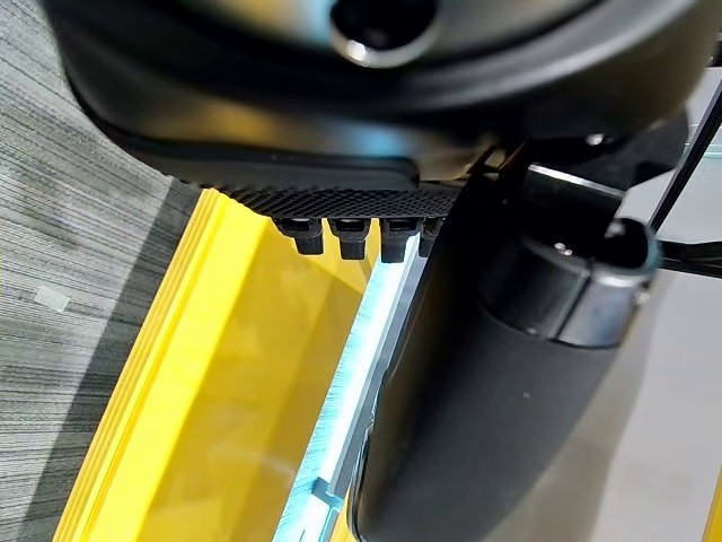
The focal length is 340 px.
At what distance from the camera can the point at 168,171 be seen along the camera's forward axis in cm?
6.3

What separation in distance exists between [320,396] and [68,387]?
48.1cm

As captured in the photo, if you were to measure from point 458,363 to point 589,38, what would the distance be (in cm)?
5.1

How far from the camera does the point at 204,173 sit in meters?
0.064

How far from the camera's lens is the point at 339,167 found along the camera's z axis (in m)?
0.061

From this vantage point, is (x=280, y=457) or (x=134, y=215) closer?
(x=134, y=215)

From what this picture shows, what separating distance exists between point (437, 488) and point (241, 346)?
1.937 feet

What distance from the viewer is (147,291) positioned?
638 mm

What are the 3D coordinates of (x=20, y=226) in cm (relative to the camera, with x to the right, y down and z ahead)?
(-50.6, -8.4, 47.8)

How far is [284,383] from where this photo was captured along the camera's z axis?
72.5 cm

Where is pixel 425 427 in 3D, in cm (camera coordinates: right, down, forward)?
(1.0, 3.0, 7.2)

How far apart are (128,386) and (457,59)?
1.955 feet

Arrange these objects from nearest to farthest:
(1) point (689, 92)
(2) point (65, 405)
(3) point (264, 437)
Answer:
(1) point (689, 92), (2) point (65, 405), (3) point (264, 437)

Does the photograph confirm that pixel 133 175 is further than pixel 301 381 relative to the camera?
No

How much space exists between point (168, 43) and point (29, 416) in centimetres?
76.0

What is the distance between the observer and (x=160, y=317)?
1.628ft

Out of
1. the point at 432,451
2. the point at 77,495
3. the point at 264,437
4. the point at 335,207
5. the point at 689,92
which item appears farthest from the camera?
the point at 264,437

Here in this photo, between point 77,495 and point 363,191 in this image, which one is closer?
point 363,191

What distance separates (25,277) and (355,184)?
666 millimetres

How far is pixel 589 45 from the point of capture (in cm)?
4.0

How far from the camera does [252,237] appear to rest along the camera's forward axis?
0.570m

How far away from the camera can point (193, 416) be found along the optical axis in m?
0.554

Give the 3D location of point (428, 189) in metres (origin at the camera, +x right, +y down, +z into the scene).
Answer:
(0.013, -0.024, 0.084)
